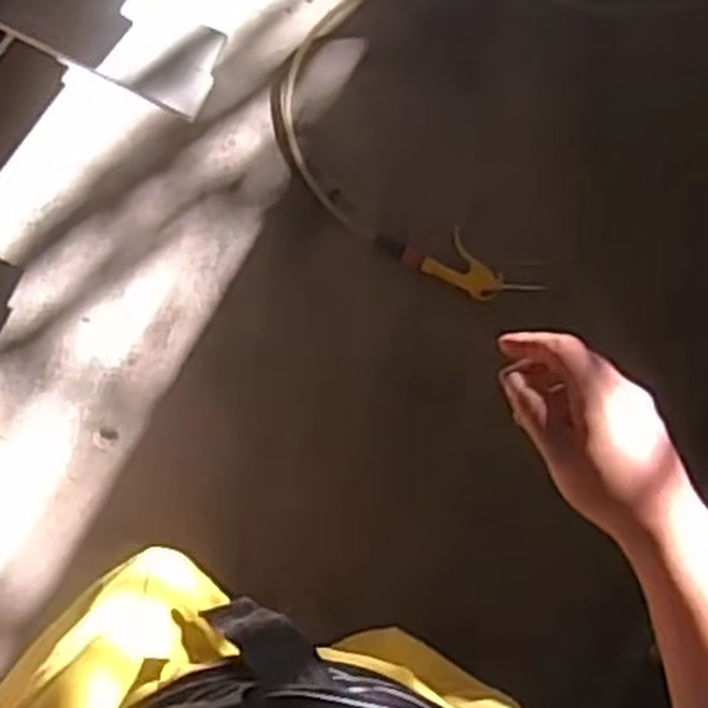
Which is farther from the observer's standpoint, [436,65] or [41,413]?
[436,65]

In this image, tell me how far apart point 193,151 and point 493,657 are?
0.868 metres

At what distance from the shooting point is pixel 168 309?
1.416m

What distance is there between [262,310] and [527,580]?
0.561 meters

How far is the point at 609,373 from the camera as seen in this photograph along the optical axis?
21.45 inches

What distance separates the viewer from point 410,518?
1.499 meters

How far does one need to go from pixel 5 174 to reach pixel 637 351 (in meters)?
0.963

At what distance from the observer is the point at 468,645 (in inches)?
57.07

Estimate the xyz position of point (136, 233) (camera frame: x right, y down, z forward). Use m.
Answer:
(-0.316, -0.176, 1.422)

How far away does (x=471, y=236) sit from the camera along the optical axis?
1488 millimetres

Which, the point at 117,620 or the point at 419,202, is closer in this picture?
the point at 117,620

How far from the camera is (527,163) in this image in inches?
59.95

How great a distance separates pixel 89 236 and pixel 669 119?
928 millimetres

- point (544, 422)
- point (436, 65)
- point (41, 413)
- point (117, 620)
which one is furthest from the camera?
point (436, 65)

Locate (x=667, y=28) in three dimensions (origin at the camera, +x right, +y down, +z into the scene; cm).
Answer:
(49.4, -51.1, 154.2)

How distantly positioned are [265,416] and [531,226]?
0.504 metres

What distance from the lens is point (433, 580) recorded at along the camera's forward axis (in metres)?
1.485

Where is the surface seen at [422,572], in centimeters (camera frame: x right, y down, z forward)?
(10.5, 33.6, 149.0)

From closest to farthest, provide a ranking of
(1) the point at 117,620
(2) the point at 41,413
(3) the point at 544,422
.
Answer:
(3) the point at 544,422, (1) the point at 117,620, (2) the point at 41,413

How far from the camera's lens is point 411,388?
1.480m

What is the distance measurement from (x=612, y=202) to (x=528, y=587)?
0.647m

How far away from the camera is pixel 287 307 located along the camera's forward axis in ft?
4.836
